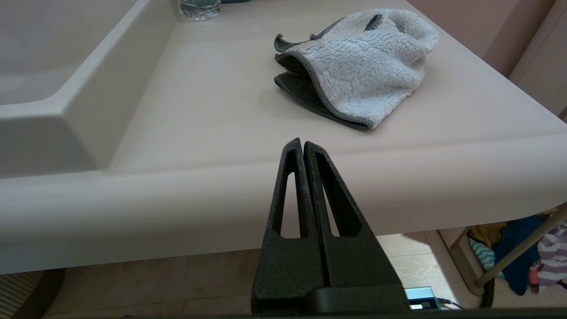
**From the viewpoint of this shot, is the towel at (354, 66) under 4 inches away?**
No

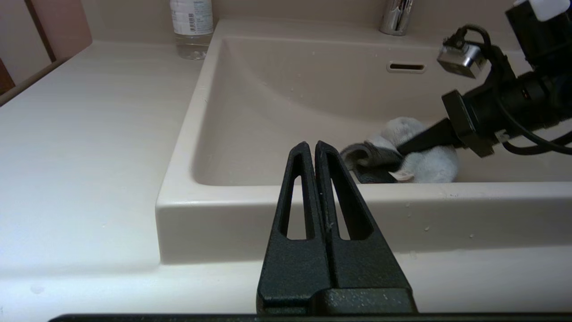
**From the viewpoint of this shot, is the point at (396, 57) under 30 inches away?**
Yes

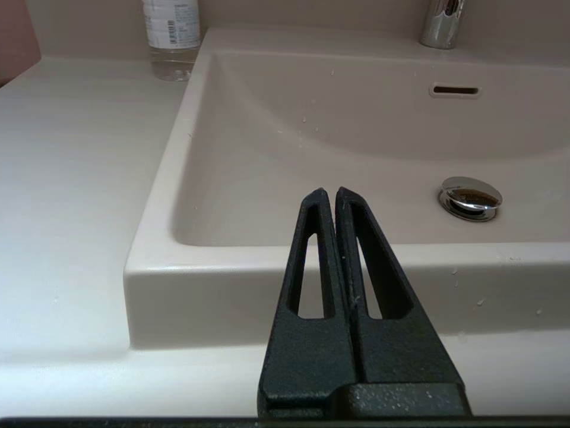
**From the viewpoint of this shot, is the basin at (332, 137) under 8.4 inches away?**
No

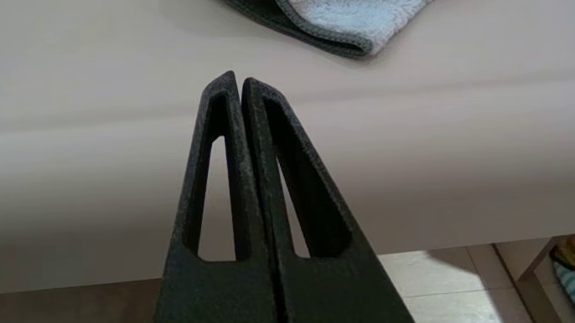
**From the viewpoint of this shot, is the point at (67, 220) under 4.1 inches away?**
No

